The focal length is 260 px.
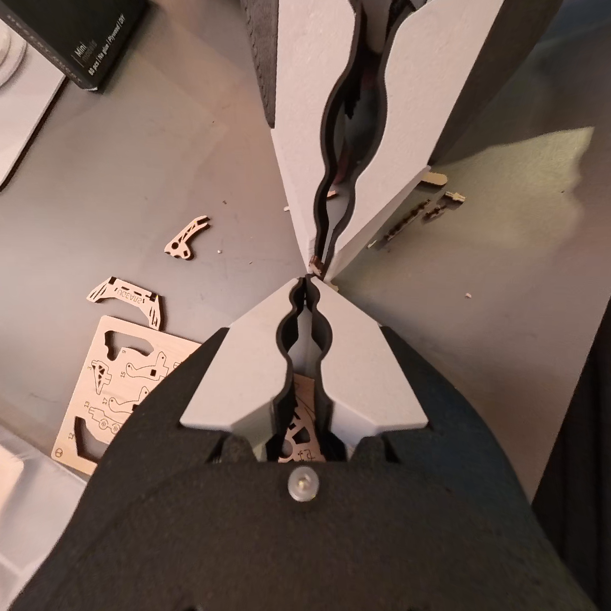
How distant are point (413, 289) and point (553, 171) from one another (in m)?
0.101

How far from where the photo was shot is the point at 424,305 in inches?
5.61

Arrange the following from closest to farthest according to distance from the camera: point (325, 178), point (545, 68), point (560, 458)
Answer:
1. point (325, 178)
2. point (560, 458)
3. point (545, 68)

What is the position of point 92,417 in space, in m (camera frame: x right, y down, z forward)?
(-0.130, 0.069, 0.157)

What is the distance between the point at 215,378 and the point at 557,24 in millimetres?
271

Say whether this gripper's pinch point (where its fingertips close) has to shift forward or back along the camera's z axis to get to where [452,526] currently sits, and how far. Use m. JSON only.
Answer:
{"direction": "back", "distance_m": 0.108}

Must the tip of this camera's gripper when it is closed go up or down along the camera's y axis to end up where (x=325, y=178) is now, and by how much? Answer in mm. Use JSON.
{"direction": "up", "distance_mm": 35}

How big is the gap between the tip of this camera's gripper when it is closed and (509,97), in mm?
162

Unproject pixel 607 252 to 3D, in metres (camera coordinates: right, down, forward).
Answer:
(0.157, -0.028, 0.133)

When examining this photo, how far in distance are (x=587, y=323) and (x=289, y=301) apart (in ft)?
0.497

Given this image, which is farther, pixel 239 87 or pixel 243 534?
pixel 239 87

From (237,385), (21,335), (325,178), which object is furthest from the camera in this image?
(21,335)

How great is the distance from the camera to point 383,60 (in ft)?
0.260

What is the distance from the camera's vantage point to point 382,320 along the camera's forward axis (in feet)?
0.475

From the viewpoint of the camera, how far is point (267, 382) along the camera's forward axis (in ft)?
0.243

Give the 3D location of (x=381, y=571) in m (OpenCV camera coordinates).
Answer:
(0.012, 0.041, 0.039)

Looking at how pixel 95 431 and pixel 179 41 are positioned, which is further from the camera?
pixel 179 41

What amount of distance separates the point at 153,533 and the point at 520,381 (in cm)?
16.1

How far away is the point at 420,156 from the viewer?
0.090 m

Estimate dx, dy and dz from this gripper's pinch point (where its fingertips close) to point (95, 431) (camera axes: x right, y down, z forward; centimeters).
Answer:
(-12.8, 9.2, 0.4)

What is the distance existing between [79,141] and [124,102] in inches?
1.78

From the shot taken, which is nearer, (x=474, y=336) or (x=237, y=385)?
(x=237, y=385)

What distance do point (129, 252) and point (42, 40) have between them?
13.9 centimetres

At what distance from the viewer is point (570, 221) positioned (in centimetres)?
13.8

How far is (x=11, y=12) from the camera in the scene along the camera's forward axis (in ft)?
0.490

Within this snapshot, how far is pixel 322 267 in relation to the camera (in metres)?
0.127

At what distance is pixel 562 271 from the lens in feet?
0.443
